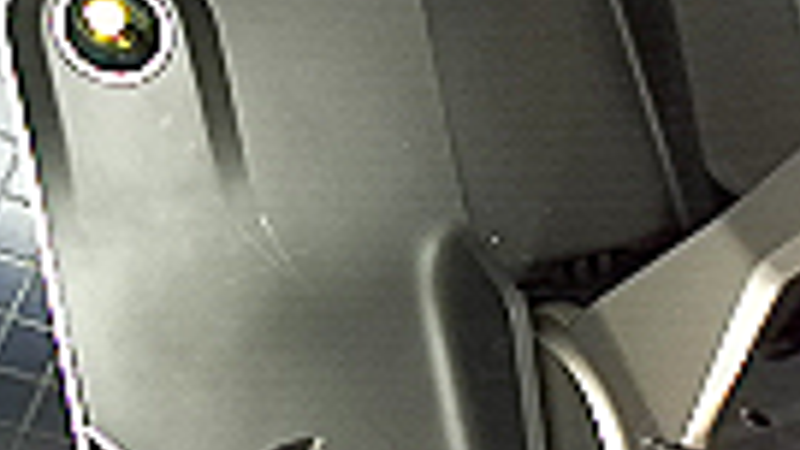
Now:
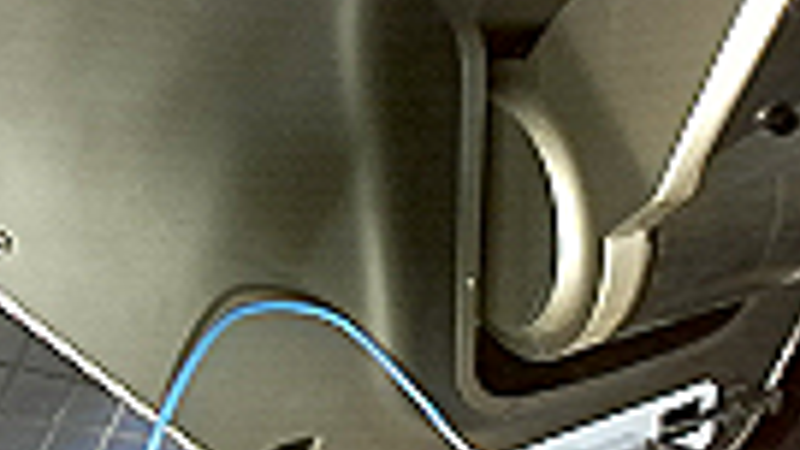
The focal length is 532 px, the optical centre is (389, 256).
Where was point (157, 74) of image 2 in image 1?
[300, 345]
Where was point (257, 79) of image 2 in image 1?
[366, 338]
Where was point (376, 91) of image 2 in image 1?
[450, 334]
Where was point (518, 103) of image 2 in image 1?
[557, 343]
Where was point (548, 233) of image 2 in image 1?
[596, 442]
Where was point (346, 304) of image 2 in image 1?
out of view
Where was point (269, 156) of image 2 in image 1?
[377, 391]
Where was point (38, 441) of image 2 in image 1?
out of view
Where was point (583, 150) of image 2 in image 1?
[610, 381]
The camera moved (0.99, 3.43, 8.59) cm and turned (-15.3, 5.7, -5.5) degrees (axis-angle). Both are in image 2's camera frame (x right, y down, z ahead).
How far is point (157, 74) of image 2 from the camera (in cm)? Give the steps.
Match in image 1: (300, 345)
Lens distortion: small
Without the rotation = (300, 345) rotated by (15.3, -5.7, 5.5) degrees = (244, 191)
Disparity in y = 191 - 74 = 117 px
Pixels from centre = 191 - 256 = -65 px
Depth = (focal length * move down - pixels from centre * move ahead) / disparity = (532 * 3.43 - (-65) * 8.59) / 117 = (1824.76 - (-558.35)) / 117 = 2383.11 / 117 = 20.4 cm
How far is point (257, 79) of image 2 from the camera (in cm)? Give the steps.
Match in image 1: (366, 338)
Lens distortion: small
Without the rotation = (366, 338) rotated by (15.3, -5.7, 5.5) degrees = (312, 190)
Disparity in y = 190 - 79 = 111 px
Pixels from centre = 190 - 256 = -66 px
Depth = (focal length * move down - pixels from centre * move ahead) / disparity = (532 * 3.43 - (-66) * 8.59) / 111 = (1824.76 - (-566.94)) / 111 = 2391.7 / 111 = 21.5 cm
